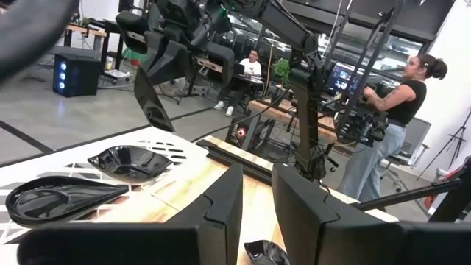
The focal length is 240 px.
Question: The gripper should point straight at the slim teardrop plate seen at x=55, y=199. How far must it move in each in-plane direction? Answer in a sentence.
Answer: Jog 19.5 cm to the left and 8.8 cm down.

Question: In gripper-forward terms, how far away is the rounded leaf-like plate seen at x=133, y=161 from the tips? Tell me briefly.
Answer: 21.3 cm more.

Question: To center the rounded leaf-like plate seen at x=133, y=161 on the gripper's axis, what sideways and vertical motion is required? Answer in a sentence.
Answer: The alignment correction needed for the rounded leaf-like plate seen at x=133, y=161 in the end effector's frame is 16.0 cm to the left and 9.8 cm down.

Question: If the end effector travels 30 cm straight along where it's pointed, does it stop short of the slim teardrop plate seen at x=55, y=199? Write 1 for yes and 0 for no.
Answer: 0

